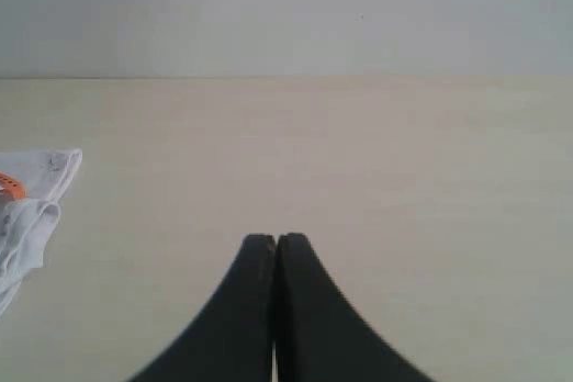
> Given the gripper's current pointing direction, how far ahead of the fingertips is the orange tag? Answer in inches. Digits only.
11.6
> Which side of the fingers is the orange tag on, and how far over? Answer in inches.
left by 8.2
